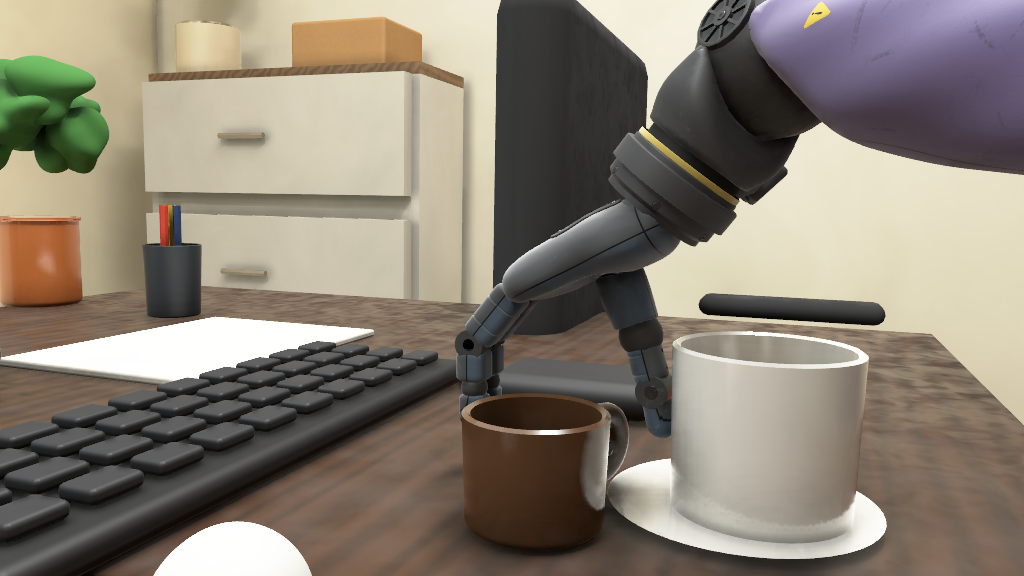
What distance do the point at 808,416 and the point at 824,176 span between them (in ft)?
5.753

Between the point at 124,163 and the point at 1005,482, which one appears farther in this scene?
the point at 124,163

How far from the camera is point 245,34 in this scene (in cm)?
247.1

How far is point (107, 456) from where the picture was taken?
0.392 m

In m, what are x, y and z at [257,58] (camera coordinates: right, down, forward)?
(-0.789, -0.712, 2.464)

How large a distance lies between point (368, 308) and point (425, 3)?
55.81 inches

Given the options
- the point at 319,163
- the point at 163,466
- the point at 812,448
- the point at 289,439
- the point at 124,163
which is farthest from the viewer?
the point at 124,163

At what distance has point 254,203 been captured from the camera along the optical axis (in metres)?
2.161

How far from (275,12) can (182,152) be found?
1.852 feet

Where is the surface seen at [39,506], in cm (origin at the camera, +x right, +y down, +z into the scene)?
(-19.2, 8.9, 32.4)

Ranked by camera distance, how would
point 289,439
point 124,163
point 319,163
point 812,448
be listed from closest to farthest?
point 812,448
point 289,439
point 319,163
point 124,163

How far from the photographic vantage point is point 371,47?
2.018 meters

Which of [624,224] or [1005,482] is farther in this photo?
[1005,482]

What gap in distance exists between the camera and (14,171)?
7.034 ft

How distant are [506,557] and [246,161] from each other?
1945mm

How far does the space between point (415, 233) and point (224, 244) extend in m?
0.556

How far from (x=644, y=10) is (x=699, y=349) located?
181.4cm

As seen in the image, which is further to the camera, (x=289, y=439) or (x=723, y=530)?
(x=289, y=439)

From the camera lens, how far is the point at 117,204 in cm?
247.3

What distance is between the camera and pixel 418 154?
1.980m

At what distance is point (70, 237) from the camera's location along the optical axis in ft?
3.543

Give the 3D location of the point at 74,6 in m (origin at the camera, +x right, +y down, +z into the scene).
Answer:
(-1.261, -0.811, 2.291)

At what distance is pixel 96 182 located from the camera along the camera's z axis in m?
2.395
